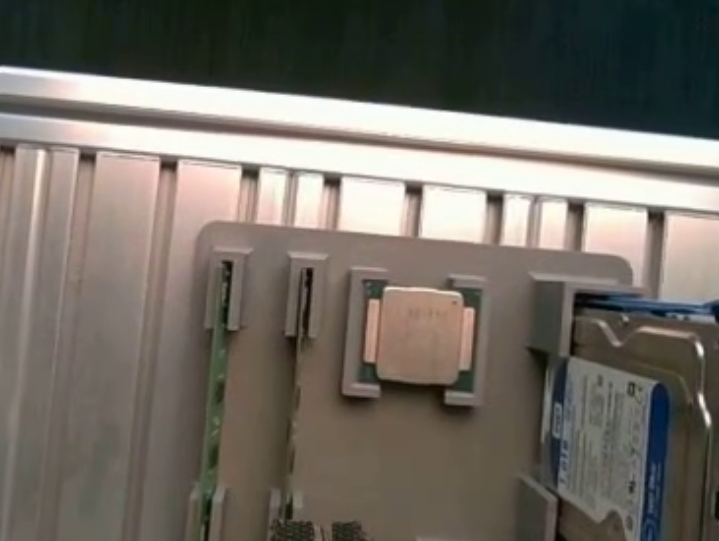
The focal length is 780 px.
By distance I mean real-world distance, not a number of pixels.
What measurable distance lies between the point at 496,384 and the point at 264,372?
11.0cm

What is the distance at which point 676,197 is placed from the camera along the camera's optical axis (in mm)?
395

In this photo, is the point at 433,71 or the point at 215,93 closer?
the point at 215,93

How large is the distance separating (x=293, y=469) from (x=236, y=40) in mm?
959

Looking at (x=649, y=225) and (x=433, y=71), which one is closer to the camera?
(x=649, y=225)

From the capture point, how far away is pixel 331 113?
376 mm

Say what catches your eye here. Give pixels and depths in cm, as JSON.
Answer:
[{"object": "hard drive", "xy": [629, 461], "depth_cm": 28.4}, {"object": "counter", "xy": [52, 357], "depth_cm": 36.2}, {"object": "processor", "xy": [421, 339], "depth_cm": 35.9}, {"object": "ram sticks", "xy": [217, 416], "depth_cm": 35.0}, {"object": "holder", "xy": [423, 475], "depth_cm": 37.2}]

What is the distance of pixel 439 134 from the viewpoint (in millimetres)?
382

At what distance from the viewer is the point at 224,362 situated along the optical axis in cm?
35.8

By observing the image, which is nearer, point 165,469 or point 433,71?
point 165,469

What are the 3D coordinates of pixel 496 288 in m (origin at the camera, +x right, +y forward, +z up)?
(0.064, 0.377, -0.008)

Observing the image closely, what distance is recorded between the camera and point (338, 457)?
36.7cm

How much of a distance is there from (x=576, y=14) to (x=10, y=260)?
1.11 m

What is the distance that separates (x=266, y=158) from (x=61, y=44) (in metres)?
0.94

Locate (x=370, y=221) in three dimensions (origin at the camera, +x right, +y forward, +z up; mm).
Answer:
(5, 377, 24)

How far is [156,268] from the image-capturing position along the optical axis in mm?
369

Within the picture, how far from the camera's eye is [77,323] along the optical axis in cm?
36.3

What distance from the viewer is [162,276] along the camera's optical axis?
0.37 metres
